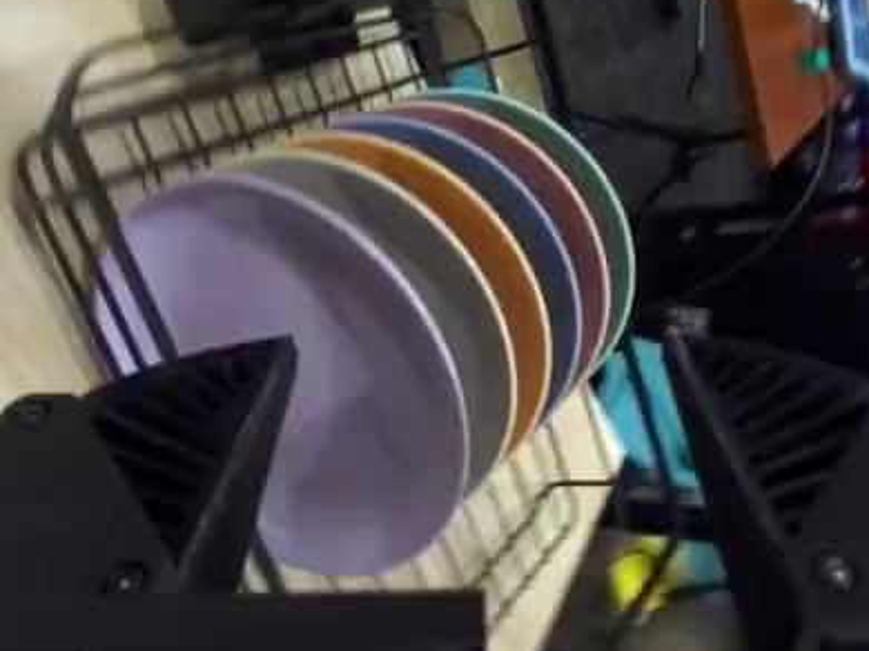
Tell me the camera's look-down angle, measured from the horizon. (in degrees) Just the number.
41
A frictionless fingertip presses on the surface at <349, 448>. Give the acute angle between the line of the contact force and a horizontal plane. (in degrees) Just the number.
19
